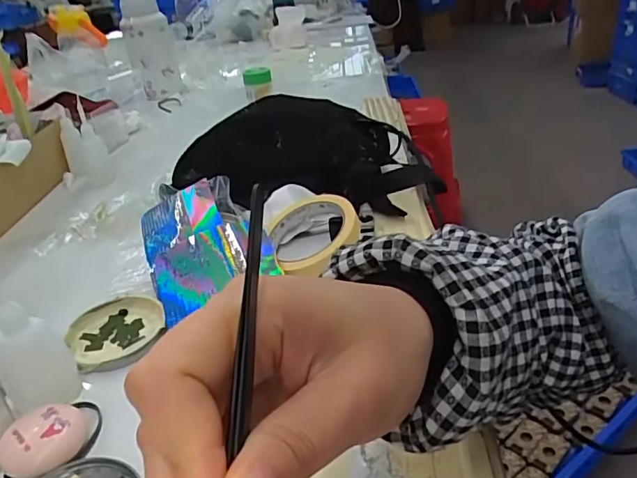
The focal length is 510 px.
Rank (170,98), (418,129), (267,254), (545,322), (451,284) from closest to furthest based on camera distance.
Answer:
(451,284), (545,322), (267,254), (170,98), (418,129)

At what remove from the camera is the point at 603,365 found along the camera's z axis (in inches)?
12.36

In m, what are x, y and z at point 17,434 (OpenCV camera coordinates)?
(-0.181, 0.117, 0.305)

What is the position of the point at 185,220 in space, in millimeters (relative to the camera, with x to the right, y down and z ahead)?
(-123, -17, 471)

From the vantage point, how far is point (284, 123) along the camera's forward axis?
64.0 centimetres

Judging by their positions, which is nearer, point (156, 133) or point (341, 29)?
point (156, 133)

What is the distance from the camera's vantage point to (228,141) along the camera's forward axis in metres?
0.658

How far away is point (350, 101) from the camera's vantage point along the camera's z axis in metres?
1.169

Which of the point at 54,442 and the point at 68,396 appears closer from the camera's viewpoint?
the point at 54,442

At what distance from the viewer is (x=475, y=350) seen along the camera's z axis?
20.3 centimetres

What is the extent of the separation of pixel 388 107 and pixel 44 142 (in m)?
0.525

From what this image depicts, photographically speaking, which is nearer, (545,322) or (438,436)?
(438,436)

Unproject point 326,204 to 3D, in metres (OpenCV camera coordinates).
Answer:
(0.008, -0.034, 0.500)

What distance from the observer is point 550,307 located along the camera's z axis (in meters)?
0.292

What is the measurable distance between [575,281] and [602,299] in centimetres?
2.5

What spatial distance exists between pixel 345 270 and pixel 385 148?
42.4 cm

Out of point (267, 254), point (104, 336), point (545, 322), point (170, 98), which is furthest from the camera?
point (170, 98)

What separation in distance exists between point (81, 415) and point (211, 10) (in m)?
1.814

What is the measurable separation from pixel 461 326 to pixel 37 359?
28.4 centimetres

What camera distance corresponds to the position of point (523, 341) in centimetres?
24.6

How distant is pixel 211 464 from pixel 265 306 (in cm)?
4.5

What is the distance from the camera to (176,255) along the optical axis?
0.446 m

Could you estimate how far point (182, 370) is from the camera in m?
0.126
